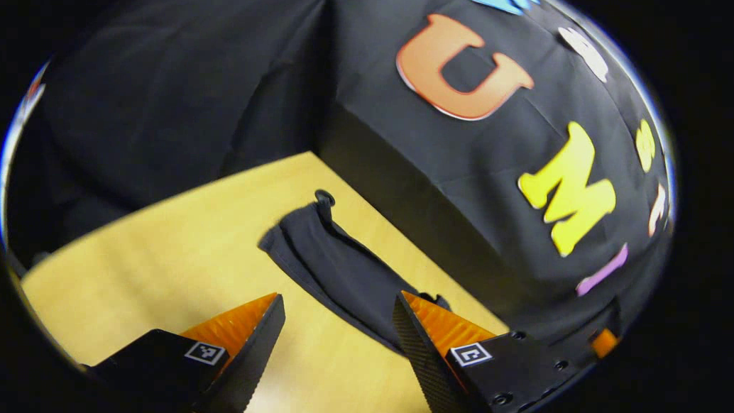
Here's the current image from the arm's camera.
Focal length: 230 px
checking depth order, the spot at pixel (x=460, y=154) or the spot at pixel (x=275, y=208) nearer the camera?
spot at pixel (x=275, y=208)
I want to know how far the spot at pixel (x=488, y=106) is from the camera. In cm, please. Roughly is fine. Number only.
43
Ranking the spot at pixel (x=182, y=250) and the spot at pixel (x=271, y=47) by distance from the camera, which comes out farther?
spot at pixel (x=271, y=47)
Compute the depth of the spot at pixel (x=276, y=186) in camera coordinates. In cm, please. Roughly is fine. Number only.
44
Give the depth of the spot at pixel (x=357, y=245) relative to the camera. In cm, please. Roughly is fine. Number only.
41
